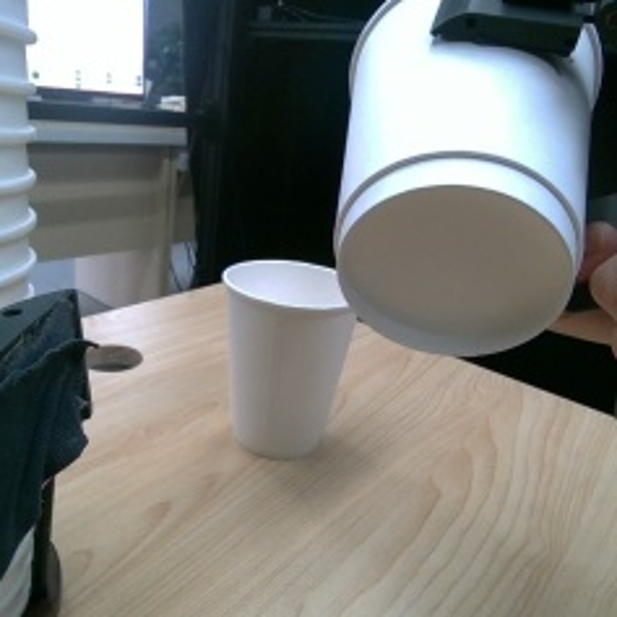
(1) If we keep only the pixel columns to the right of the held cup at (459, 188)'s center, is the upright cup at (287, 355)'s center kept?
A. no
B. yes
Solution: A
(2) Suppose the held cup at (459, 188) leans over sideways onto the upright cup at (287, 355). Which side of the held cup at (459, 188) should be propped, left or right, camera's view?
A. left
B. right
Solution: A
(3) If the two objects were slid sideways until they lined up along the camera's line of sight, which would be blocked from view, the held cup at (459, 188) or the upright cup at (287, 355)?
A. the held cup
B. the upright cup
Solution: B
